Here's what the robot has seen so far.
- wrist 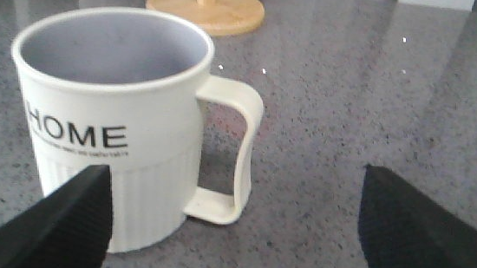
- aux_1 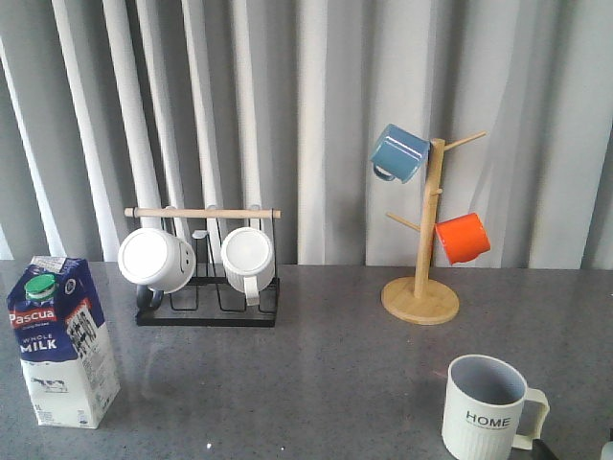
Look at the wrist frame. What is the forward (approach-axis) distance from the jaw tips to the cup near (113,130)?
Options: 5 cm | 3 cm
5 cm

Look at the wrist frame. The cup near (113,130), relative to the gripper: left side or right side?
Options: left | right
left

